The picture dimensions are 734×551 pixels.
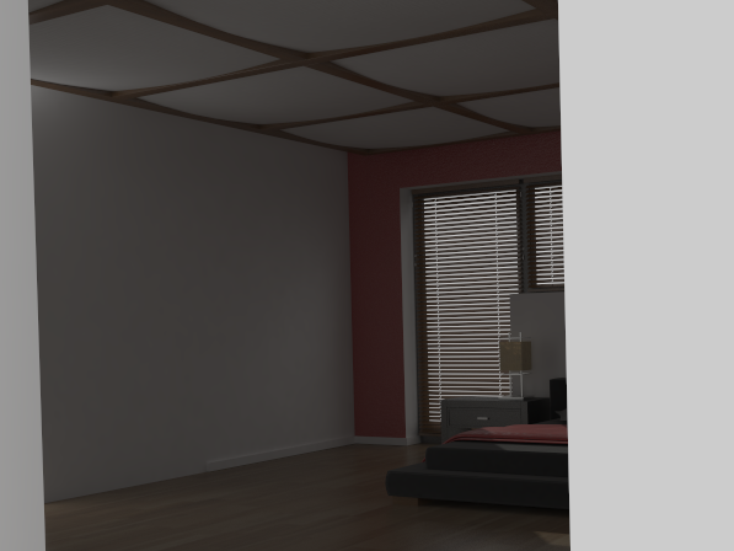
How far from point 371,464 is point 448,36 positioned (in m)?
3.50

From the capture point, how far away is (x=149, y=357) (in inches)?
280

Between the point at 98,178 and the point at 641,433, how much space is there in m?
5.91

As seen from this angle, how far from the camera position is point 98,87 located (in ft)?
20.4

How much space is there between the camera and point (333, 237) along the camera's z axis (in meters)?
9.00

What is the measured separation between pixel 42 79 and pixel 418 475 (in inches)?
116

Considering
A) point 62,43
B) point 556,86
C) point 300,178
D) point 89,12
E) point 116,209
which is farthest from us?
point 300,178

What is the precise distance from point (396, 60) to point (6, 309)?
388cm

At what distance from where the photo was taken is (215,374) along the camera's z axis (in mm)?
7656

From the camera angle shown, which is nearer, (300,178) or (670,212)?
(670,212)

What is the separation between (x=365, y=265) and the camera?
911 centimetres

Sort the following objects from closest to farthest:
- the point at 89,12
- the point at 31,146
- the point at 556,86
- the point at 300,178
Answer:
the point at 31,146, the point at 89,12, the point at 556,86, the point at 300,178

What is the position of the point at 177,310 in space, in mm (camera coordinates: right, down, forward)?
(-1283, 238, 7358)

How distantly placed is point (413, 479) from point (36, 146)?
2.92m

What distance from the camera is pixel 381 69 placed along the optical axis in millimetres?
5903

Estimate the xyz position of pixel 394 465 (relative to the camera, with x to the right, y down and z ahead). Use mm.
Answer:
(191, 1340, 7627)

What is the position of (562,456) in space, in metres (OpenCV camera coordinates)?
(1.01, 0.94, 5.60)

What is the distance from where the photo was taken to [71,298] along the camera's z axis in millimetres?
6569

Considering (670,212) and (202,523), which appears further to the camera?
(202,523)

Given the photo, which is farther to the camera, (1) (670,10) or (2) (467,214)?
(2) (467,214)

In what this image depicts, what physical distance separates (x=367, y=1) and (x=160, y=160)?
10.1 ft

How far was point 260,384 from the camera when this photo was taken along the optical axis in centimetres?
808

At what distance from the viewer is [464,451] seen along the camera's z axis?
232 inches
